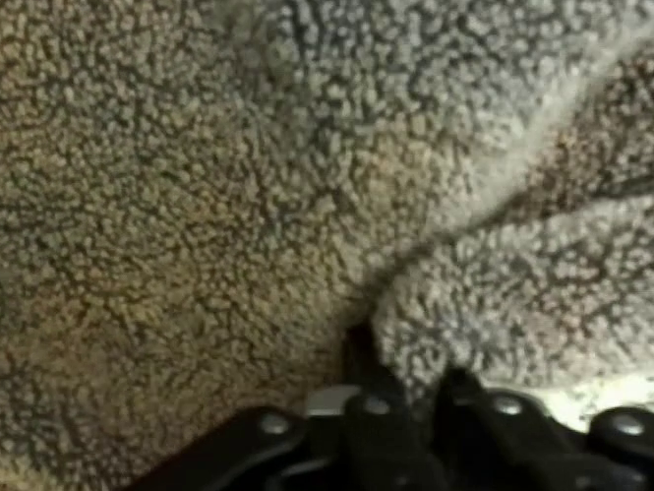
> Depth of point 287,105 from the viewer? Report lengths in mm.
I'd say 159 millimetres.
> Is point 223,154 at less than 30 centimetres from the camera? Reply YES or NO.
YES
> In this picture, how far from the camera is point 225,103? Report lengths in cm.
Approximately 16.1 centimetres.
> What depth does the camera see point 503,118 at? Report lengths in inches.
Point 503,118 sits about 6.4 inches away.
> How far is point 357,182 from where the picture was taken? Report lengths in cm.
It's about 16.3 centimetres away.
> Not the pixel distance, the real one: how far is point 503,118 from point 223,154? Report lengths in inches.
It comes to 2.4 inches.
